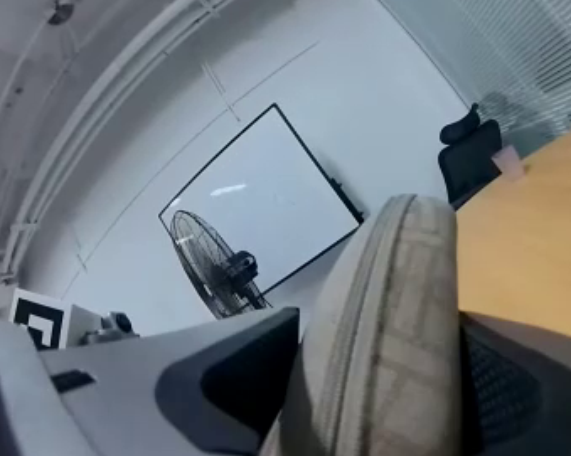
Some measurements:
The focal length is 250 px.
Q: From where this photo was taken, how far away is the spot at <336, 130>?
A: 1.66 m
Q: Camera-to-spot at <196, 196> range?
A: 1.74 m
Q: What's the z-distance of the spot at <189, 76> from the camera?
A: 2.03 m
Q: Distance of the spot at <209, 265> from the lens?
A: 1.30 m
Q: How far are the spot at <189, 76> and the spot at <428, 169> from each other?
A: 2.11 m
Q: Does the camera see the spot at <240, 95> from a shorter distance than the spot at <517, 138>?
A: nope
